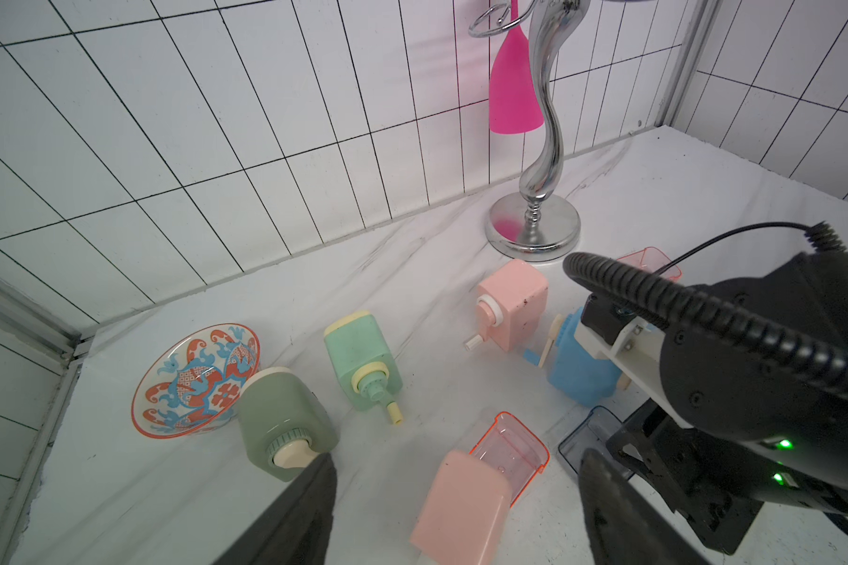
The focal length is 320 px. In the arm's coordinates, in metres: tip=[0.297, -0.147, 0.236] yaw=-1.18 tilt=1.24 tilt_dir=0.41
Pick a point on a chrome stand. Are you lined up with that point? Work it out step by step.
Chrome stand: pixel (533, 232)
Spot straight below the gripper: (459, 542)
Error right in the picture ≈ 0.120 m
Error up in the picture ≈ 0.351 m
Picture right, in the arm's axes = (cos(yaw), sin(yaw)) = (cos(-1.18), sin(-1.18)) = (0.381, -0.925)
Picture up, in the arm's axes = (-sin(yaw), cos(yaw)) = (0.925, 0.381)
Move = error right · picture right + error up · picture up = 0.120 · (0.381, -0.925) + 0.351 · (0.925, 0.381) = (0.370, 0.023) m
Goal = tip + move = (0.297, -0.147) + (0.370, 0.023) = (0.667, -0.124) m
Length of the move = √(0.370² + 0.023²) = 0.371 m
Lined up (within 0.02 m)? 0.371 ≥ 0.02, so no
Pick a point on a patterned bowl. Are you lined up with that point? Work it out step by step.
Patterned bowl: pixel (188, 391)
Spot straight below the gripper: (459, 542)
Error right in the picture ≈ -0.296 m
Error up in the picture ≈ 0.134 m
Picture right, in the arm's axes = (cos(yaw), sin(yaw)) = (cos(-1.18), sin(-1.18)) = (0.381, -0.925)
Picture up, in the arm's axes = (-sin(yaw), cos(yaw)) = (0.925, 0.381)
Move = error right · picture right + error up · picture up = -0.296 · (0.381, -0.925) + 0.134 · (0.925, 0.381) = (0.011, 0.325) m
Goal = tip + move = (0.297, -0.147) + (0.011, 0.325) = (0.308, 0.178) m
Length of the move = √(0.011² + 0.325²) = 0.325 m
Lined up (within 0.02 m)? 0.325 ≥ 0.02, so no
